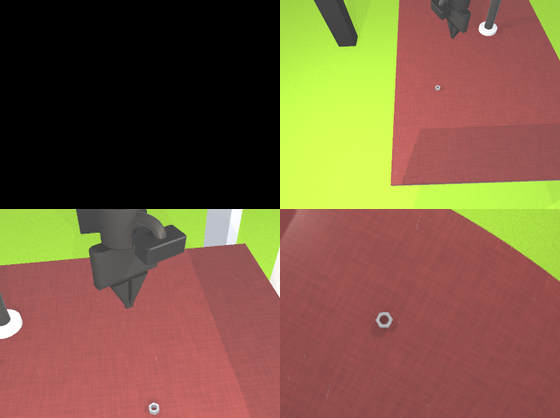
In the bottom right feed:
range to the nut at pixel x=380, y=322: 36.1 centimeters
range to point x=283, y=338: 34.2 centimeters
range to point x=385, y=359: 36.3 centimeters
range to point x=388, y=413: 36.4 centimeters
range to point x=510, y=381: 39.0 centimeters
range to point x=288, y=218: 34.2 centimeters
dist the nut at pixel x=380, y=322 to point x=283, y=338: 13.7 centimeters
